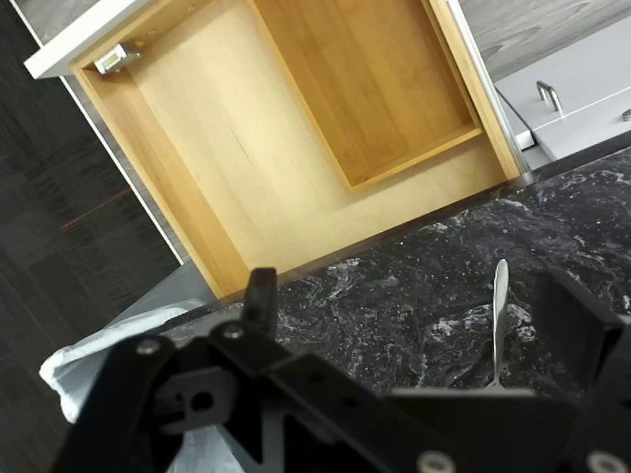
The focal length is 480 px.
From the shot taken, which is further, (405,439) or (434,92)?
(434,92)

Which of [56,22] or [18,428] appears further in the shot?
[18,428]

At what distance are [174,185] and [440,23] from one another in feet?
1.17

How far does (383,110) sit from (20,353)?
1992mm

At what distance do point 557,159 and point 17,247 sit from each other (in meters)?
1.83

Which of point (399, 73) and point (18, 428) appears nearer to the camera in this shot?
point (399, 73)

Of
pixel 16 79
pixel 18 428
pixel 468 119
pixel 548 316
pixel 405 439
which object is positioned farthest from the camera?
pixel 18 428

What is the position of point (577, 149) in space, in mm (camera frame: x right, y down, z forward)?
(239, -79, 440)

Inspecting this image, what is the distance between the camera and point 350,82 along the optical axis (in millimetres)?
534

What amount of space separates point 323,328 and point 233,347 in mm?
395

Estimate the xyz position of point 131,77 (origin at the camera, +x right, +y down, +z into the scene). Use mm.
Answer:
(-230, -200, 606)

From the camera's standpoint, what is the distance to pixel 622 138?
386 millimetres

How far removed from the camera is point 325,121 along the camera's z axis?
1.726ft

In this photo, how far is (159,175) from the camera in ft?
1.92

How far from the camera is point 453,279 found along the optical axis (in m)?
0.44

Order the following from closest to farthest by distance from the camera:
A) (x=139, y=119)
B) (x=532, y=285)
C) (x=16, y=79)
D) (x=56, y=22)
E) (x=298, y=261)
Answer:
(x=532, y=285) < (x=139, y=119) < (x=298, y=261) < (x=56, y=22) < (x=16, y=79)

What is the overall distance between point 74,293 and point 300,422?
1891mm

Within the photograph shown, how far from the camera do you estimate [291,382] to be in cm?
9.0

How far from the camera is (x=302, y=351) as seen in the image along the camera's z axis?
516 millimetres

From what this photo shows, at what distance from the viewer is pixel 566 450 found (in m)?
0.07

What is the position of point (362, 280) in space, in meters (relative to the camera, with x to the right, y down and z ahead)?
(0.045, 0.043, 0.465)

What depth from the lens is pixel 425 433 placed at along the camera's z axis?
0.07 meters

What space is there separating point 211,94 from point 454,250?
0.35m
